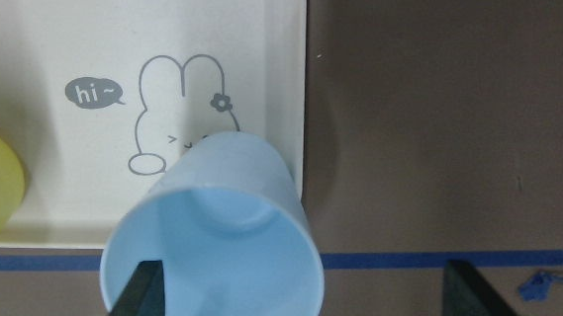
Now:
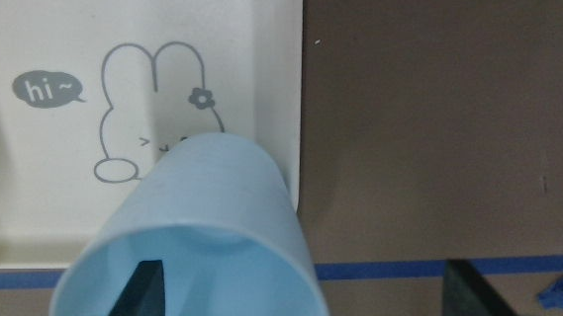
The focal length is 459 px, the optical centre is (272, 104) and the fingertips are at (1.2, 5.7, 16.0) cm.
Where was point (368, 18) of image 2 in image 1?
[361, 36]
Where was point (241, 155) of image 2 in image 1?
[254, 147]
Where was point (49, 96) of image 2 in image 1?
[95, 98]
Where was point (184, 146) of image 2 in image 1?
[205, 142]
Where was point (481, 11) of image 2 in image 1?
[458, 31]
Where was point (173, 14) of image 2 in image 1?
[200, 31]
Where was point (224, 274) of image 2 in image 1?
[236, 252]
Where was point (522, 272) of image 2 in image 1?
[504, 265]
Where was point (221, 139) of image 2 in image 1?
[236, 137]
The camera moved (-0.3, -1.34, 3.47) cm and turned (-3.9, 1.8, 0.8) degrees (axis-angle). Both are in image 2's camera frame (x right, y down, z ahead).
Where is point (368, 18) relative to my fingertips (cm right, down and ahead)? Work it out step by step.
In image 1: (361, 36)
Lens distortion: small
With the camera's turn undone = (361, 36) rotated by (3.9, -1.8, -0.8) degrees = (346, 3)
Shift in x = 346 - 368 = -22 px
Pixels from centre = 346 - 272 = 74 px
Depth = (focal length × move right - pixels from centre × move ahead) / shift = (459 × (-0.3) - 74 × 3.47) / (-22) = (-137.7 - 256.78) / (-22) = -394.48 / (-22) = 17.9 cm
Right of the camera = (x - centre x) × depth / focal length = (368 - 272) × 17.9 / 459 = 3.7 cm
Down from the camera = (y - centre y) × depth / focal length = (18 - 104) × 17.9 / 459 = -3.4 cm
From the fingertips = (right, down, depth) - fingertips = (3.7, -3.4, 17.9) - (1.2, 5.7, 16.0) = (2.5, -9.1, 1.9) cm
Between the fingers? no
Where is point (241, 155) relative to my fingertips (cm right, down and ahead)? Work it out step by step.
In image 1: (254, 147)
Lens distortion: small
With the camera's turn undone = (254, 147) rotated by (3.9, -1.8, -0.8) degrees = (240, 116)
Shift in y = 116 - 155 = -39 px
Pixels from centre = 116 - 104 = 12 px
Depth = (focal length × move down - pixels from centre × move ahead) / shift = (459 × (-1.34) - 12 × 3.47) / (-39) = (-615.06 - 41.64) / (-39) = -656.7 / (-39) = 16.8 cm
Right of the camera = (x - centre x) × depth / focal length = (241 - 272) × 16.8 / 459 = -1.1 cm
Down from the camera = (y - centre y) × depth / focal length = (155 - 104) × 16.8 / 459 = 1.9 cm
From the fingertips = (right, down, depth) - fingertips = (-1.1, 1.9, 16.8) - (1.2, 5.7, 16.0) = (-2.3, -3.8, 0.8) cm
Between the fingers? no
